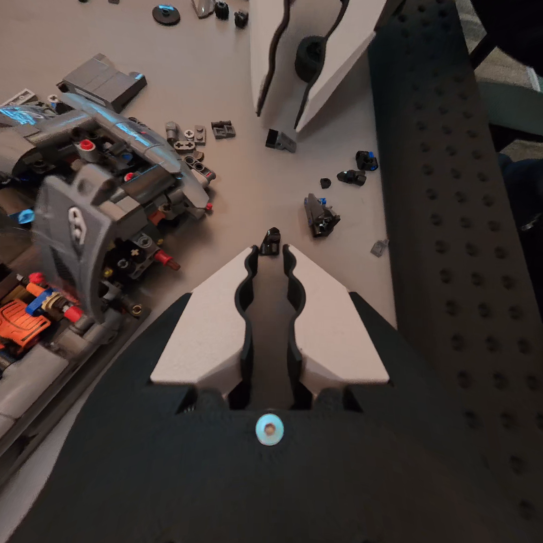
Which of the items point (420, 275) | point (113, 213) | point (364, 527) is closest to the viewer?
point (364, 527)

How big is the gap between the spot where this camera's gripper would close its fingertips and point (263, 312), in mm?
43

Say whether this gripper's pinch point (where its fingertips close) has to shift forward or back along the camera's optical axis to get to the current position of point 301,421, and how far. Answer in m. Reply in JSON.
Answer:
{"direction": "back", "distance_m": 0.101}

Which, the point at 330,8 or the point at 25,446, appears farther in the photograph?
the point at 330,8

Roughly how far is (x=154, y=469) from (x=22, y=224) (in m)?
0.127

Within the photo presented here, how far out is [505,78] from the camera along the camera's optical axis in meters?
1.431

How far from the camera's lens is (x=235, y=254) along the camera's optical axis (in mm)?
162

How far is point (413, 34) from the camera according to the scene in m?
0.218

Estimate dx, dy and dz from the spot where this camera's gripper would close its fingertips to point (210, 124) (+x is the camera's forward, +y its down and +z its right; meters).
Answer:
(0.035, -0.105, -0.050)

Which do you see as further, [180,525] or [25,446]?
[25,446]

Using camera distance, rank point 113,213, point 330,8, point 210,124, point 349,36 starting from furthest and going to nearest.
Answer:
point 330,8, point 210,124, point 349,36, point 113,213

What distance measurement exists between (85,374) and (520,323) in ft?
0.870

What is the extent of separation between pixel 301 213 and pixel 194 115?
12.0 centimetres

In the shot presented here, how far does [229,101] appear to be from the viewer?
7.70 inches

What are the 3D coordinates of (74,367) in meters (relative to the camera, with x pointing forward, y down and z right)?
(0.100, 0.042, -0.087)

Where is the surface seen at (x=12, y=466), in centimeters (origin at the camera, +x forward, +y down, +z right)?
(10.8, 9.3, -12.3)

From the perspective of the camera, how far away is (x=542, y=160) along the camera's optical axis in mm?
279

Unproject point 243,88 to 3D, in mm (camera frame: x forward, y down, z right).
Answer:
(201, -161, -25)

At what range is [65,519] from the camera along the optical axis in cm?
3.8

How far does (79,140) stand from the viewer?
0.125 meters

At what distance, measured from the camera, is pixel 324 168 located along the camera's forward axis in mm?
191

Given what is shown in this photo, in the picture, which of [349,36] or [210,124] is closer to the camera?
[349,36]

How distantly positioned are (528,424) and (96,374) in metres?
0.251

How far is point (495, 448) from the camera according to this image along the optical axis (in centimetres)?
13.1

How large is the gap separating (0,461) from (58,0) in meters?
0.340

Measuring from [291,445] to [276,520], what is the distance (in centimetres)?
1.1

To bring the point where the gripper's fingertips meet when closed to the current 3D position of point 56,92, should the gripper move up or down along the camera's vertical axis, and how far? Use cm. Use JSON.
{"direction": "up", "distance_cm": 12.2}
